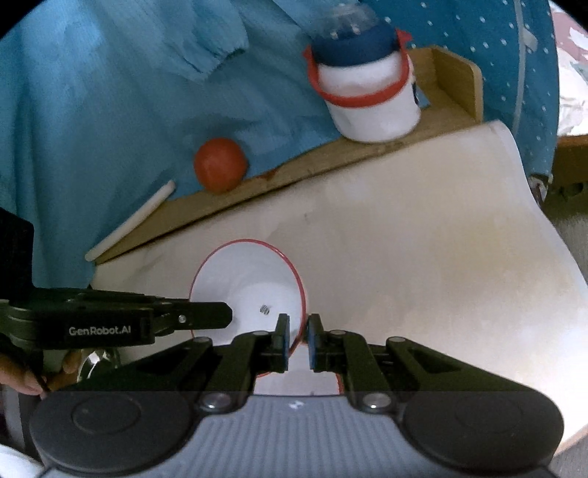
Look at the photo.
I'd like the distance from the camera to the bowl located at (250, 291). Reply in plain English. -> The photo places the bowl located at (250, 291) at a depth of 6.6 inches.
The ball located at (219, 166) closer than 20 inches to the lens? Return a boolean. -> True
Which is closer: the spot at (347, 412), the spot at (469, 117)? Reply in plain English. -> When the spot at (347, 412) and the spot at (469, 117) are compared by distance to the camera, the closer is the spot at (347, 412).
Can you tell me which is farther away, the jar located at (368, 96) or the white stick located at (129, 223)? Reply in plain English. -> Between the white stick located at (129, 223) and the jar located at (368, 96), the one that lies farther from the camera is the white stick.
Which object has the greater depth, the spot at (293, 240) or the spot at (423, 158)? Reply in plain English. -> Comparing the spot at (423, 158) and the spot at (293, 240), the more distant object is the spot at (293, 240).
From where this photo was taken, how far away is the spot at (146, 150)? Reply in plain English. -> The z-distance from the camera to the spot at (146, 150) is 13.7 inches.
